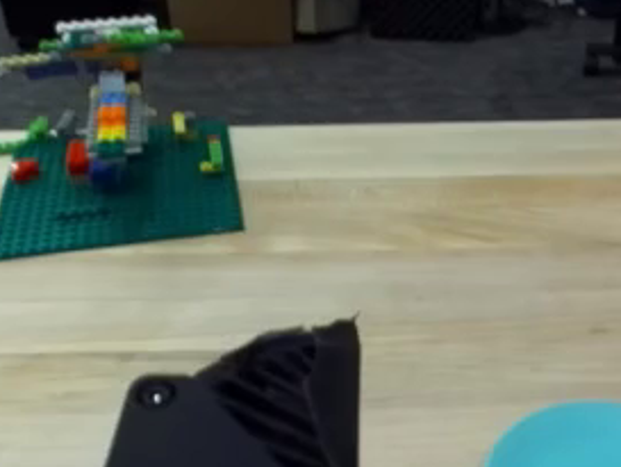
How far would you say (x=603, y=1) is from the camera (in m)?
3.465

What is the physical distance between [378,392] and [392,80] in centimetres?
259.6

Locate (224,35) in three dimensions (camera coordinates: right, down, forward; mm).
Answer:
(-328, -760, 3269)

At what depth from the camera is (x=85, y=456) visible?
39.1 cm

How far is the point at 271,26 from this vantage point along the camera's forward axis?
3.225 m

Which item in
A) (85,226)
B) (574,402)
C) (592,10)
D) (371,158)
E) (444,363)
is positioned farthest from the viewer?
(592,10)

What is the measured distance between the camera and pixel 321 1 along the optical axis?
3217mm

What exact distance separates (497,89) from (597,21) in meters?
0.811

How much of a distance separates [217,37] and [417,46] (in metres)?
0.772

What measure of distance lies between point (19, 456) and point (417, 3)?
9.829 feet

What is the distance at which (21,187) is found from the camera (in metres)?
0.602

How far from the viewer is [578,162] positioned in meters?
0.604

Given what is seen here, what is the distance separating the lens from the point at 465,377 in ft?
1.379

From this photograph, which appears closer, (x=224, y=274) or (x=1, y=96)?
(x=224, y=274)

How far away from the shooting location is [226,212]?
22.15 inches

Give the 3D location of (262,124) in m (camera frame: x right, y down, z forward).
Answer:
(-0.150, -0.349, 2.699)

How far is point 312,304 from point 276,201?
12.0cm

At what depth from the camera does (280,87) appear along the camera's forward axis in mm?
2932

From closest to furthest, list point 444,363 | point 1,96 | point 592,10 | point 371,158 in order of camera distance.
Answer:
point 444,363
point 371,158
point 1,96
point 592,10

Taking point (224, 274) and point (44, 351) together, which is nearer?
point (44, 351)

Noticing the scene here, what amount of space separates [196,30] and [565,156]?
2821mm

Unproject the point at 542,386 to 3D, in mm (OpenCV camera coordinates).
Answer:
(118, 78, 412)

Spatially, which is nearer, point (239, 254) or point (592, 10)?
point (239, 254)
